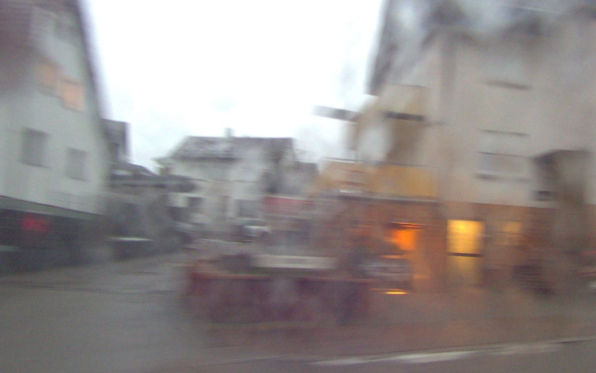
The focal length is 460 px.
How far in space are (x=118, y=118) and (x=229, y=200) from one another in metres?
44.9

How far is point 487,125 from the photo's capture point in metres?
14.5

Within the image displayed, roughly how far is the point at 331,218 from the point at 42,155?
9.58 m

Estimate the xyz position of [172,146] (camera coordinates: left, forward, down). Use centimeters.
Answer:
(1056, 4005, -316)

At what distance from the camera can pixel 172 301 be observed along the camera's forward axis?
26.4 feet

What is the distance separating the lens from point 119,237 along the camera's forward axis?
15.7 metres

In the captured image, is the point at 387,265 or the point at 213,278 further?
the point at 387,265

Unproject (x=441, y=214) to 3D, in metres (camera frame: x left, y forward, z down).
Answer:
(-4.35, 13.92, 0.82)

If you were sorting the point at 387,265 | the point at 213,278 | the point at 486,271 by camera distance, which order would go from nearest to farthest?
the point at 213,278, the point at 387,265, the point at 486,271

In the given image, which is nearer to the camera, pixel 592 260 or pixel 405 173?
pixel 592 260

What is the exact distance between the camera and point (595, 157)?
13142 mm

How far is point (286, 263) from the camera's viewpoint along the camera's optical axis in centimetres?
675

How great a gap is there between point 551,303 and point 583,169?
5067mm

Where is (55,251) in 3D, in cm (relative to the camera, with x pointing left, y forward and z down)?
(641, 1240, 167)

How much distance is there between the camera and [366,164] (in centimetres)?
1387

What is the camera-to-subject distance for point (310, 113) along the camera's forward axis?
7168 millimetres

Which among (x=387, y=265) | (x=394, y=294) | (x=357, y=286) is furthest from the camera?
(x=387, y=265)

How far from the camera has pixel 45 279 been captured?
33.4ft

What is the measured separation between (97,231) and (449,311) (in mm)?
10866

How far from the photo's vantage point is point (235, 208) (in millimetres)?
9856

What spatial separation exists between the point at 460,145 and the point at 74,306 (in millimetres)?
11374

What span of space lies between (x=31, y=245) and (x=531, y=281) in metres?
13.2

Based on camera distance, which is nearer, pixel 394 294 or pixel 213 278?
pixel 213 278
